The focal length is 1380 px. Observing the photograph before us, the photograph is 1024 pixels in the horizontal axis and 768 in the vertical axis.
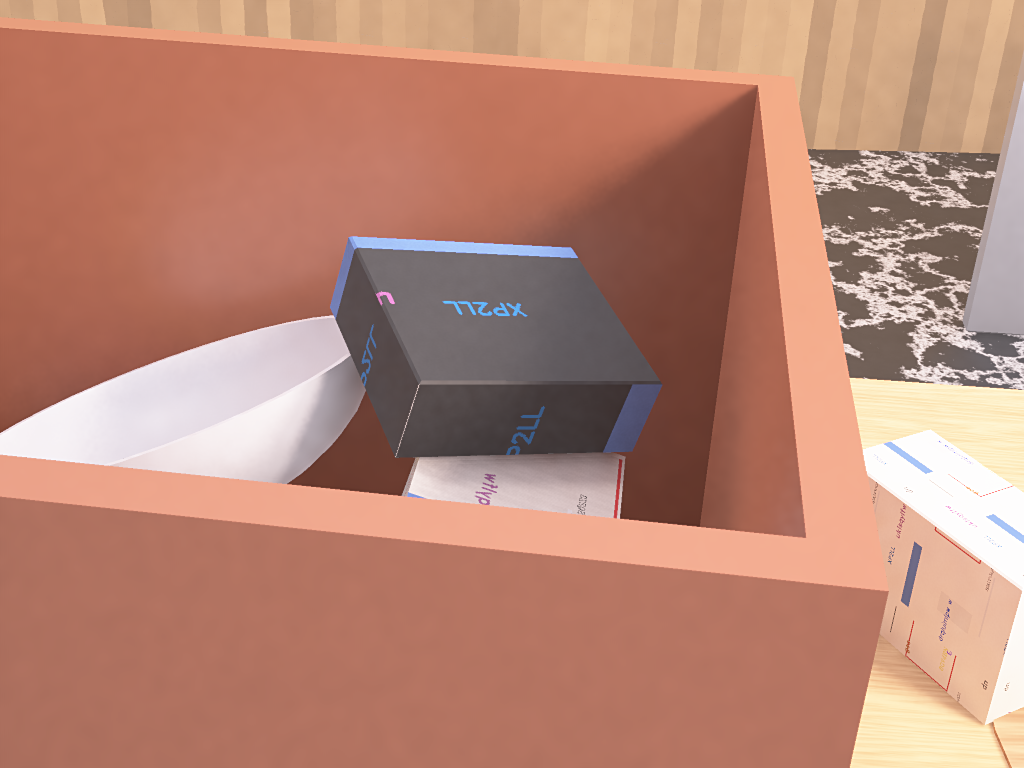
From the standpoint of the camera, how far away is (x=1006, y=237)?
2223 mm

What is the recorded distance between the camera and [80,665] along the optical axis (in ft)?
0.885

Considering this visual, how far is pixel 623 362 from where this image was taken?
42.9cm

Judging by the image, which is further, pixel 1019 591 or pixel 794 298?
pixel 1019 591

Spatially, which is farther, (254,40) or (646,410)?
(254,40)

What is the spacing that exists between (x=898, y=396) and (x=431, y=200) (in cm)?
33.4

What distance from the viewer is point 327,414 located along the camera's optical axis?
0.433 metres

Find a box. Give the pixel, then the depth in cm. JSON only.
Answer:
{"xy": [952, 569], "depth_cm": 52.3}

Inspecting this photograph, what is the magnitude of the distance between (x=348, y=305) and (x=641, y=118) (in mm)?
134

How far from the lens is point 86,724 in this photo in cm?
27.8

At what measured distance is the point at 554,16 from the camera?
9.495 ft

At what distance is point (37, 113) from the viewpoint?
0.526 m

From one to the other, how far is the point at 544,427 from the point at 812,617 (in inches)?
7.29

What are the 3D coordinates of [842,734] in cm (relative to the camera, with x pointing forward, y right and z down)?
(25.5, 6.1, 6.5)

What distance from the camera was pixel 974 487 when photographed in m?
0.549

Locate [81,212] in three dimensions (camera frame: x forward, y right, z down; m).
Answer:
(0.544, -0.170, -0.068)

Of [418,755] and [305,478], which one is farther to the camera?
[305,478]

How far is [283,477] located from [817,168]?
105.24 inches
